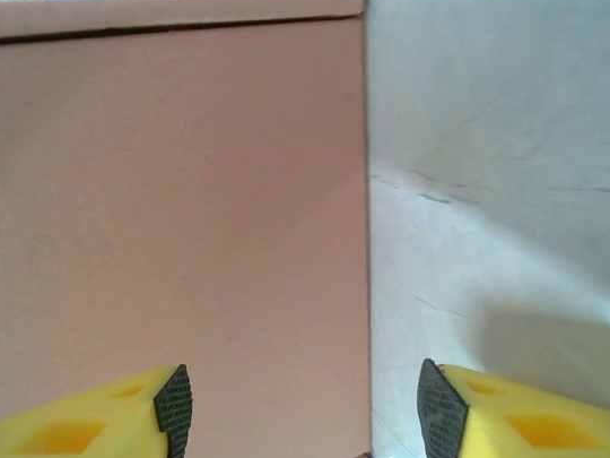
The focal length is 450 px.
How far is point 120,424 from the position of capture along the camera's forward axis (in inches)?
2.60

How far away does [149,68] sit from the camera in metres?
0.085

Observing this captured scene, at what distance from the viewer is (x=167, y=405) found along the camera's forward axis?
0.258 ft

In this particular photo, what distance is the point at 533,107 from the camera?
69 millimetres

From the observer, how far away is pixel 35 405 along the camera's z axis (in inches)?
3.74

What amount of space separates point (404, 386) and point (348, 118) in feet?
0.248

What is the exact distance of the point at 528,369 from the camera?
83 millimetres

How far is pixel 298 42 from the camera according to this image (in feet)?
0.317

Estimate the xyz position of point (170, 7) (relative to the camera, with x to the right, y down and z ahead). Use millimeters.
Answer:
(-26, -42, 83)

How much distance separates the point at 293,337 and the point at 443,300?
0.043 m

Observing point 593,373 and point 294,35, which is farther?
point 294,35

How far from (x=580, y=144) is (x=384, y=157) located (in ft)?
0.161

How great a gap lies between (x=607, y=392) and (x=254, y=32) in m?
0.091

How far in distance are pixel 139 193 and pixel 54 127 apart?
0.065 feet

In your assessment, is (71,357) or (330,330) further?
(330,330)

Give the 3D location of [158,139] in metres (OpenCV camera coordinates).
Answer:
(-0.030, -0.018, 0.090)

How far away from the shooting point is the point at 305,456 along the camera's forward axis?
0.142 metres

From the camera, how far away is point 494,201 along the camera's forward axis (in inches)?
3.19

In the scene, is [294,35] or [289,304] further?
[289,304]

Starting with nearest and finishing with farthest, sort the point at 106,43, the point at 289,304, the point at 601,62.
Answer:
1. the point at 601,62
2. the point at 106,43
3. the point at 289,304

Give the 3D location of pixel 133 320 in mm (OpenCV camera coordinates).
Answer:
(-39, 21, 99)

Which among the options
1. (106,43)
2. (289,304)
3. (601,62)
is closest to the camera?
(601,62)

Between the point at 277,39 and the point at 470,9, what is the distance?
0.039m
